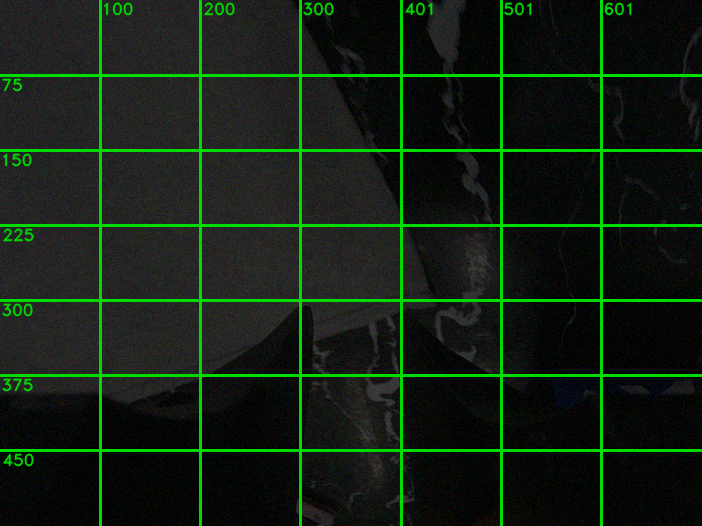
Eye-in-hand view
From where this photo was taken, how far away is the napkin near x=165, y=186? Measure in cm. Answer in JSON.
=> {"result_cm": 21}
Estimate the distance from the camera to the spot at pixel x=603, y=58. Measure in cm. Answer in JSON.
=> {"result_cm": 15}
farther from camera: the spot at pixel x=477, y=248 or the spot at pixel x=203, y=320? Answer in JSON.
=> {"result": "spot at pixel x=203, y=320"}
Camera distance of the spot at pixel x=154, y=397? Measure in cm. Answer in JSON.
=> {"result_cm": 28}
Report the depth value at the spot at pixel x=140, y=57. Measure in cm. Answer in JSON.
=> {"result_cm": 18}
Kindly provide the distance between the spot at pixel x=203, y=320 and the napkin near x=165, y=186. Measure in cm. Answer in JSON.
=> {"result_cm": 8}
